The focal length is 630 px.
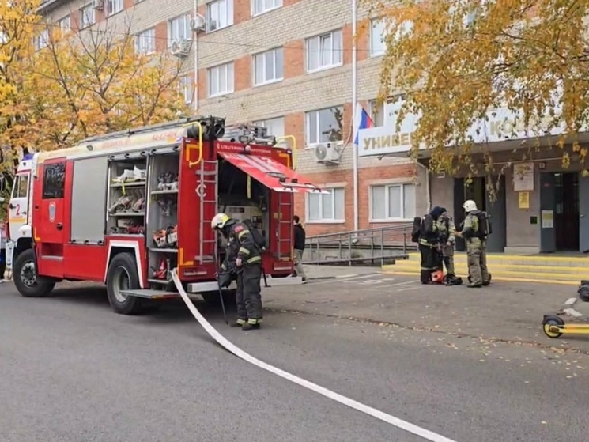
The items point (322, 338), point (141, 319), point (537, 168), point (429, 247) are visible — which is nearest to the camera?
point (322, 338)

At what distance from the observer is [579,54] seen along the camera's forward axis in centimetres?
783

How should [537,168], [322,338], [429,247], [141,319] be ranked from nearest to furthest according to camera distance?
1. [322,338]
2. [141,319]
3. [429,247]
4. [537,168]

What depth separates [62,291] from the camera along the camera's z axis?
14441mm

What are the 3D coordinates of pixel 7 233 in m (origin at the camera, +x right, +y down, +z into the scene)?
(-6.45, 0.28, 14.18)

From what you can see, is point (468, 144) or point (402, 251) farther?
point (402, 251)

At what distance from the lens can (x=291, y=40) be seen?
24813mm

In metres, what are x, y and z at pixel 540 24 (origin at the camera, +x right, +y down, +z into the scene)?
(3.20, -2.55, 8.21)

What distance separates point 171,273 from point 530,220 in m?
12.0

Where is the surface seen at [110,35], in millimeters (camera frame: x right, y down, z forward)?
(-6169, -6195, 21129)

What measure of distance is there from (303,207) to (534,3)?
16.6 metres

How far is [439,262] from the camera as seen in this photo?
1441cm

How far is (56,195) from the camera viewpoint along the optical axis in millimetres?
12269

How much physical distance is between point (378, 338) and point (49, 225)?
23.9 feet

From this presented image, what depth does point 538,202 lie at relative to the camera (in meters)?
17.9

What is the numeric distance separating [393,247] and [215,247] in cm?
1166

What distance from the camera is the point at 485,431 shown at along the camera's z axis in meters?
4.76

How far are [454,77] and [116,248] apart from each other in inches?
242

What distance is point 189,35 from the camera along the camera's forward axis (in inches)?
1166

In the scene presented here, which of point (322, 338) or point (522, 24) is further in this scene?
point (522, 24)

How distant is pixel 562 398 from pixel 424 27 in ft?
18.6

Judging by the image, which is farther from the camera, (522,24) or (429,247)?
(429,247)

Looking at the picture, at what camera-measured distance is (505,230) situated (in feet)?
61.2
